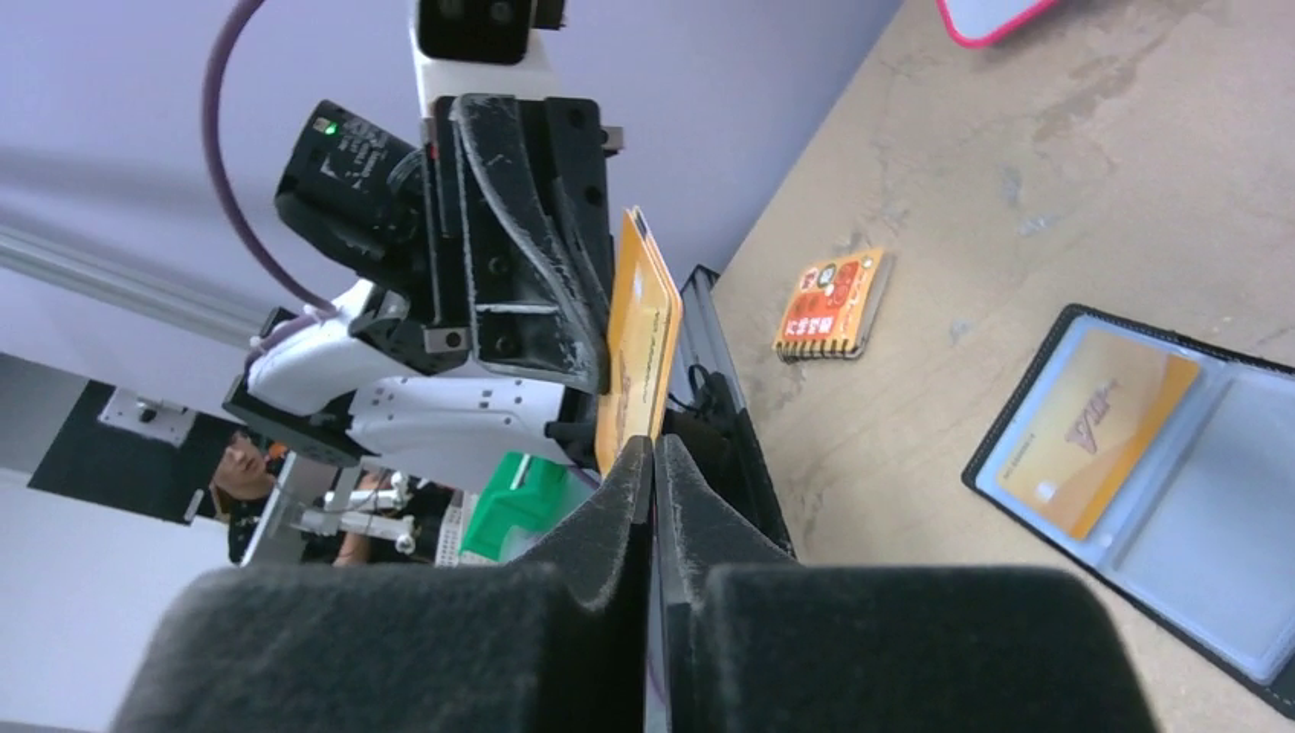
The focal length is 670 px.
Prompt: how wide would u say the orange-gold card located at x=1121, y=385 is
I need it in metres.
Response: roughly 0.05 meters

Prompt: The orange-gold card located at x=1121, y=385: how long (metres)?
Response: roughly 0.09 meters

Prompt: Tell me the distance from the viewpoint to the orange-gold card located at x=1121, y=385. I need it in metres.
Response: roughly 0.28 meters

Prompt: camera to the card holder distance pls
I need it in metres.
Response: roughly 0.27 meters

